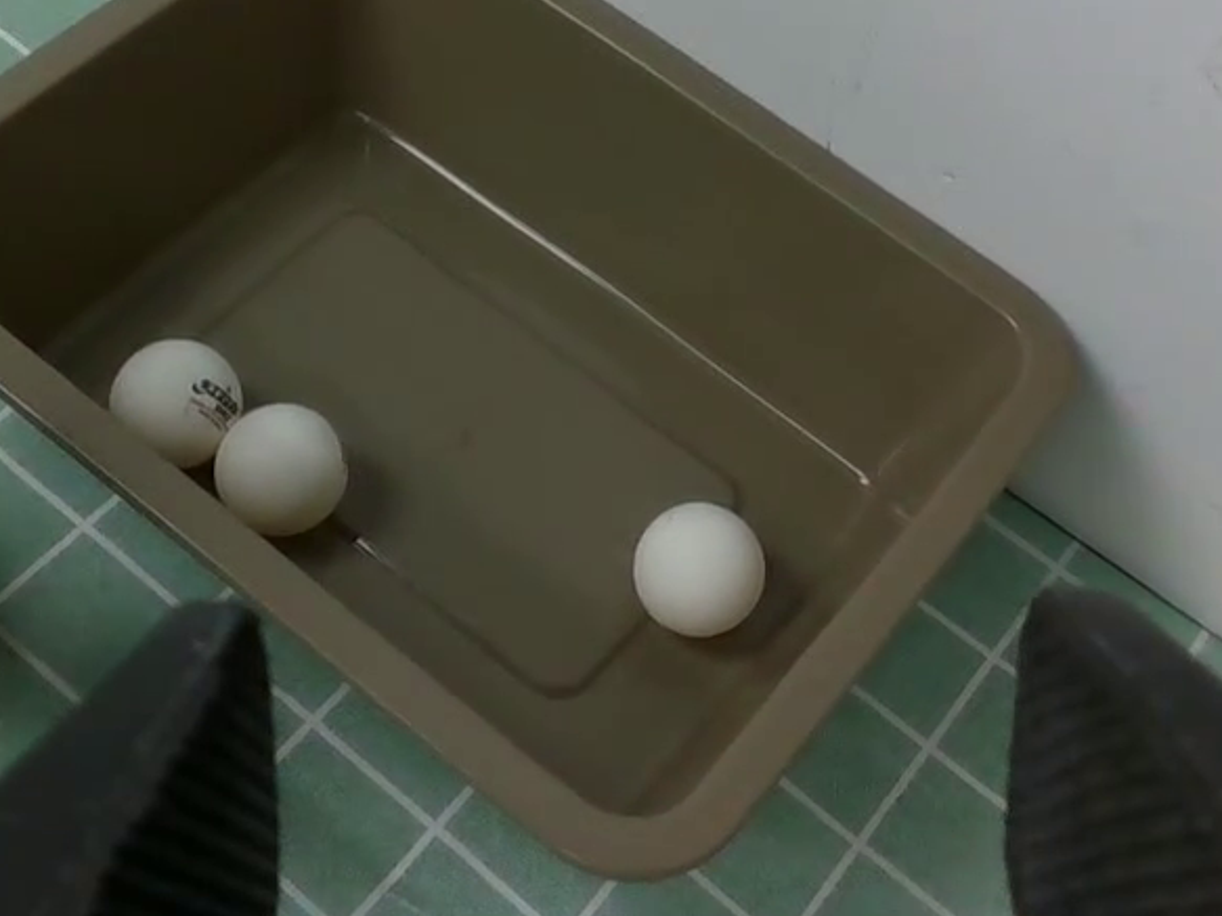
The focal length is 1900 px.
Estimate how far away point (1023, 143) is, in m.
0.544
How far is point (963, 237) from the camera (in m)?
0.584
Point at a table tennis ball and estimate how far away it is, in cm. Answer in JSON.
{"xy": [699, 569], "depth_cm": 56.5}
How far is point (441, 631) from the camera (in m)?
0.578
